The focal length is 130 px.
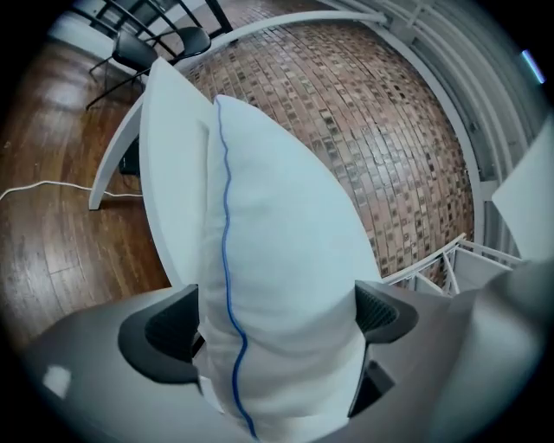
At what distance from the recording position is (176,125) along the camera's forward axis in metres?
0.16

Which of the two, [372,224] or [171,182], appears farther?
[372,224]

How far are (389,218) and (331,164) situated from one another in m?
0.44

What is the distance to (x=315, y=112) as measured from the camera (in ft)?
1.98

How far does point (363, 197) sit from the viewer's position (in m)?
0.61

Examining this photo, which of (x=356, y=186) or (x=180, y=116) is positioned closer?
(x=180, y=116)

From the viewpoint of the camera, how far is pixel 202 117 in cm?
23.7

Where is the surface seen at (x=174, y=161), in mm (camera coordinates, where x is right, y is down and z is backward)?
(-150, -88, -154)

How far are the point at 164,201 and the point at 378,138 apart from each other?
94.6cm

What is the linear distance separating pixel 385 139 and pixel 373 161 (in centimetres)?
17.7

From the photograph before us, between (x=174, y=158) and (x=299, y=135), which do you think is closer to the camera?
(x=174, y=158)

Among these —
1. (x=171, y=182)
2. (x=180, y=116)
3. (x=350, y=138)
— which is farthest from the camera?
(x=350, y=138)

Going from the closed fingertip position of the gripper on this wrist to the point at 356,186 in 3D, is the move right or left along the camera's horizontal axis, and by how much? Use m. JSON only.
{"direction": "right", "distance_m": 0.413}

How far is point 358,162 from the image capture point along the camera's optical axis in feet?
1.96

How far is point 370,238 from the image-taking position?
2.043ft

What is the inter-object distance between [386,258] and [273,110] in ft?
3.61

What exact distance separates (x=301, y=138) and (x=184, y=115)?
0.60 meters

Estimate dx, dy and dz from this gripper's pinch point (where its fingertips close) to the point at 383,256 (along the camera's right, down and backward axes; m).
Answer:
(0.609, 0.153, -0.507)

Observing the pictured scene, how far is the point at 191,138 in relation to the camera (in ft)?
0.64

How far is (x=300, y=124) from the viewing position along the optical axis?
2.055 feet

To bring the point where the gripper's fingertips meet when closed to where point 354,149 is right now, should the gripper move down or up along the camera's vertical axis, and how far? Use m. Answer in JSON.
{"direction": "up", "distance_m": 0.442}

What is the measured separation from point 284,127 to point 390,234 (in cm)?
85.3

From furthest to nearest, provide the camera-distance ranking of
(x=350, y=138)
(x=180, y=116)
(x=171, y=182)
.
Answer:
1. (x=350, y=138)
2. (x=180, y=116)
3. (x=171, y=182)

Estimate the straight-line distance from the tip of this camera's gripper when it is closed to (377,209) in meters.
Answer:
0.74

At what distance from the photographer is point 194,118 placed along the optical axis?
209mm

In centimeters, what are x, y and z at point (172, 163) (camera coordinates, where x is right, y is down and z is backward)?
(-14.9, -8.2, -15.1)

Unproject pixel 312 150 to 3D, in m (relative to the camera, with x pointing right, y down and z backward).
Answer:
(0.196, -0.378, -0.633)
